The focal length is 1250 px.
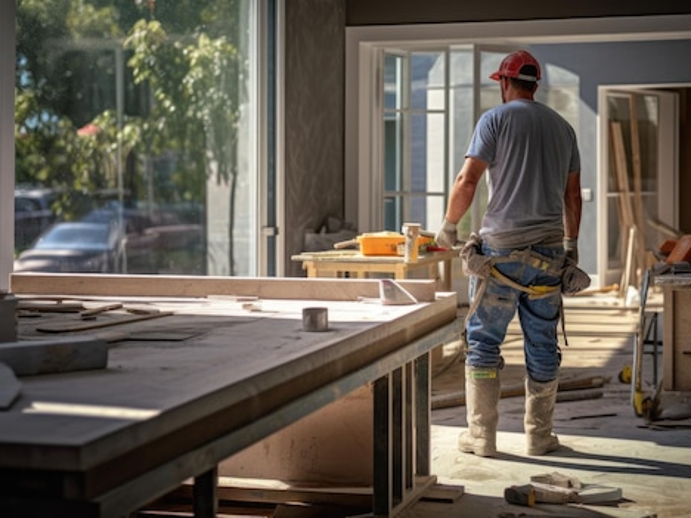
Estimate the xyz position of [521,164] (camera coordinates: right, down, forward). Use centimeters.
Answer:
(77, -41, 547)

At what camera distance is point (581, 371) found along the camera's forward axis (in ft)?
27.5

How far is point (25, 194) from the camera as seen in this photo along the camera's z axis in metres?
6.40

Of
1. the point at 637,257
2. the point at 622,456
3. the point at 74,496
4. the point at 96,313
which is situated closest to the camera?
the point at 74,496

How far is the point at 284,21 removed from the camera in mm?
8416

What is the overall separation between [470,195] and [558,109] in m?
10.2

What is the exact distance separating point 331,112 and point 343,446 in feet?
18.5

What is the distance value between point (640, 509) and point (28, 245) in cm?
327

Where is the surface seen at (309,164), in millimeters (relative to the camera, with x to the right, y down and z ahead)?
(-261, -682, 9038)

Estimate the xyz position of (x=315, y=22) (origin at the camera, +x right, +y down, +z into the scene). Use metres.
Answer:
(-0.22, -1.71, 9.08)

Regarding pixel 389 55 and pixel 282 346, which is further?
pixel 389 55

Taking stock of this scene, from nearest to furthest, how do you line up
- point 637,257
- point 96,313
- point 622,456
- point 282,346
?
point 282,346
point 96,313
point 622,456
point 637,257

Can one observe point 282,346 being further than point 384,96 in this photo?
No

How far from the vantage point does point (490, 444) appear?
18.2 ft

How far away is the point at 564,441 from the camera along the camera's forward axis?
19.4 feet

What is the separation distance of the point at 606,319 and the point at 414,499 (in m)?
7.87

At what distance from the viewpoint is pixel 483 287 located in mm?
5473

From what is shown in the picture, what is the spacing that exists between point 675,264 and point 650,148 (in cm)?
939

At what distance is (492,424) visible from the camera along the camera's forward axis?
18.3 ft

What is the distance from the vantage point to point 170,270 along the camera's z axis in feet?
28.4

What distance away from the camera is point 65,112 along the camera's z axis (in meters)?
7.50

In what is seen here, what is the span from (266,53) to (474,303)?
11.2ft

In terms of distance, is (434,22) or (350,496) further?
(434,22)
